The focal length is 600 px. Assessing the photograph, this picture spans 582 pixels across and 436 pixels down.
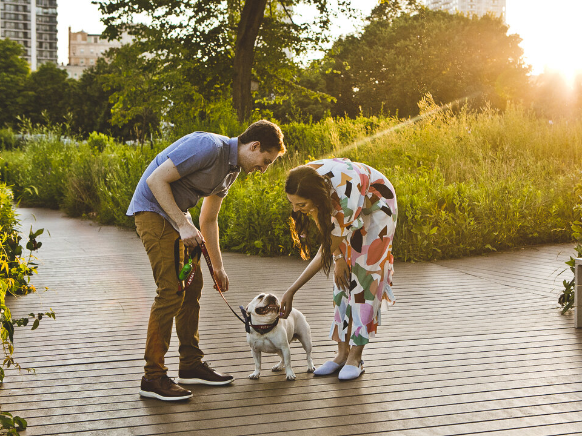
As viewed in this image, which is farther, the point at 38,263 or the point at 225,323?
the point at 38,263

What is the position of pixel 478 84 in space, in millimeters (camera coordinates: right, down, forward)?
(11240, -8035, 36334)

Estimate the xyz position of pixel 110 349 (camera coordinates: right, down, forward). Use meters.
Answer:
(-1.34, 0.97, 4.44)

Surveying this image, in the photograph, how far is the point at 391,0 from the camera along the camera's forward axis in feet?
66.2

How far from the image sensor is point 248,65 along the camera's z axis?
1596 cm

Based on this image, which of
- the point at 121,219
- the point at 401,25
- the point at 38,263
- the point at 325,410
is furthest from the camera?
the point at 401,25

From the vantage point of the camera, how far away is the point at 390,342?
14.9ft

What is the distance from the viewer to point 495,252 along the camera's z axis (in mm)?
8333

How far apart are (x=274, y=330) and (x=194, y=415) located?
652mm

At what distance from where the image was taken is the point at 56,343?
15.0ft

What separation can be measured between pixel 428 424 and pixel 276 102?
1804cm

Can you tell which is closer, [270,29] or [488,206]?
[488,206]

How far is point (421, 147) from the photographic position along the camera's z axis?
12.0 metres

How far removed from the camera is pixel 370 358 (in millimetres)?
4174

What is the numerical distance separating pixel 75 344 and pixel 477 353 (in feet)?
9.69

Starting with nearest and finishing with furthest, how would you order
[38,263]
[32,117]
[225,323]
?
[225,323]
[38,263]
[32,117]

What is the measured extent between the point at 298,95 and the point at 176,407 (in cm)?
1779

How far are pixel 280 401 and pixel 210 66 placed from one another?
15362mm

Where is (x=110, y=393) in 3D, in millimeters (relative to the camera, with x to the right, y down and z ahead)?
(-1072, 1043, 3560)

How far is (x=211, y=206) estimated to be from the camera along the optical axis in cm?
376

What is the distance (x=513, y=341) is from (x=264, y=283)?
290 centimetres

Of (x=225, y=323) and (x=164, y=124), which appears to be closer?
(x=225, y=323)

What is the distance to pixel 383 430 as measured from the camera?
9.97ft
